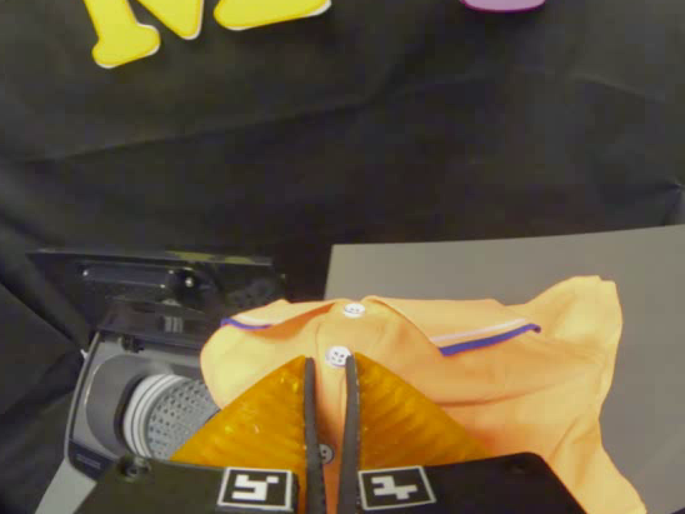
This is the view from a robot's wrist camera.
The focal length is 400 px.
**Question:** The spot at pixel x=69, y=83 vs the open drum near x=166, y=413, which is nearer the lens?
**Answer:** The spot at pixel x=69, y=83

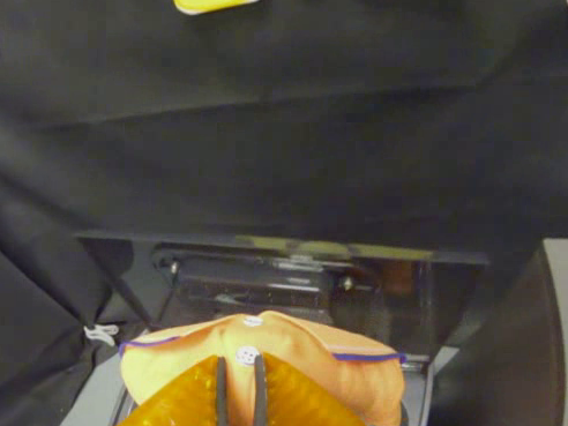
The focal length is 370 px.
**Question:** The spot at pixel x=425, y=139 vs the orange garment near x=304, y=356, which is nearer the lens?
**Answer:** The orange garment near x=304, y=356

